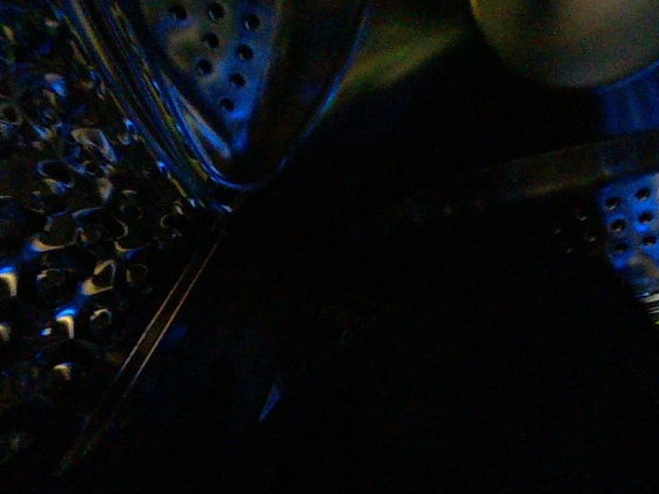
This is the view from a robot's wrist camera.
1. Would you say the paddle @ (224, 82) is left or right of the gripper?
Left
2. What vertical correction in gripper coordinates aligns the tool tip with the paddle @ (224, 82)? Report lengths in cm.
Up: 3.4 centimeters
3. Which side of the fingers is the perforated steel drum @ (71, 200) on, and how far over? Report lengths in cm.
Left: 16.7 centimeters
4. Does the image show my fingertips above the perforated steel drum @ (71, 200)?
No
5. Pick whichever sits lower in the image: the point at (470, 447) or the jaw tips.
The point at (470, 447)
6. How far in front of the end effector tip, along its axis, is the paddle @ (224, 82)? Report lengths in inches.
About 9.1 inches
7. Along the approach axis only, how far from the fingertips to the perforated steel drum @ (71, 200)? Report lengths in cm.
About 15.2 centimeters
